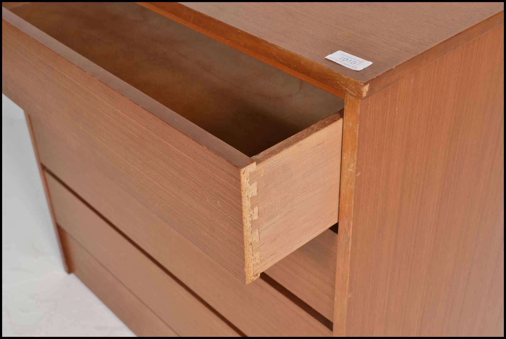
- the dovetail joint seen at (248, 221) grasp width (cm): 2
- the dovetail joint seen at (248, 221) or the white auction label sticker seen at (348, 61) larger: dovetail joint
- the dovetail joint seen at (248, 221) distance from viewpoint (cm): 110
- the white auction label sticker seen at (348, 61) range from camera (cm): 114
